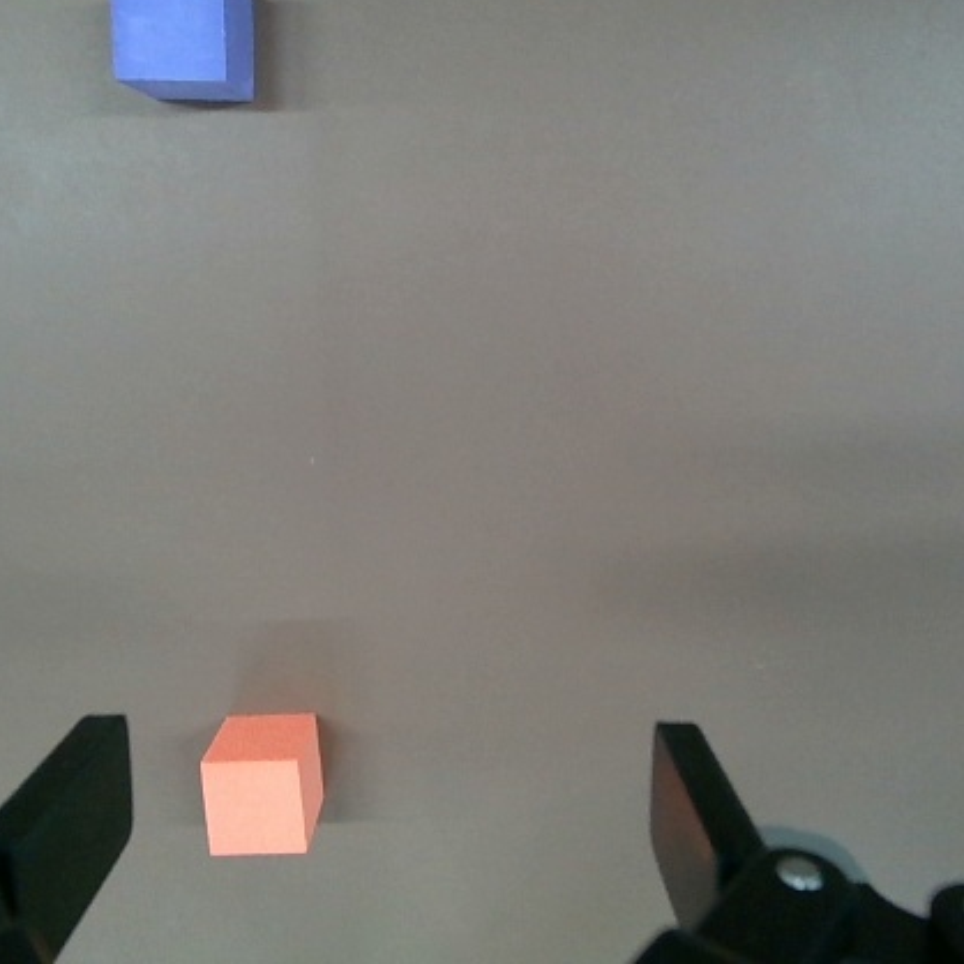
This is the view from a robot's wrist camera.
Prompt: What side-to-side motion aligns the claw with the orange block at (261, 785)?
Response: 10.5 cm left.

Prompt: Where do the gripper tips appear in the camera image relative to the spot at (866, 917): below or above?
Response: Above.

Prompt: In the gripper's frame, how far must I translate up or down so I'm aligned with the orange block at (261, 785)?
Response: 20.8 cm down.

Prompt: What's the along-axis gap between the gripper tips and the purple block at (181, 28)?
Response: 32.2 cm.

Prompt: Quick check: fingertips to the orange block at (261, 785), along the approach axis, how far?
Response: 35.6 cm.

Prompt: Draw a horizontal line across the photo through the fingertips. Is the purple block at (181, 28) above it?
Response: Yes.

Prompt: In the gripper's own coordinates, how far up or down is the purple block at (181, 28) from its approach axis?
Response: 22.2 cm up.

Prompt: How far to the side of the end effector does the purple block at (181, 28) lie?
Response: 12.9 cm left.

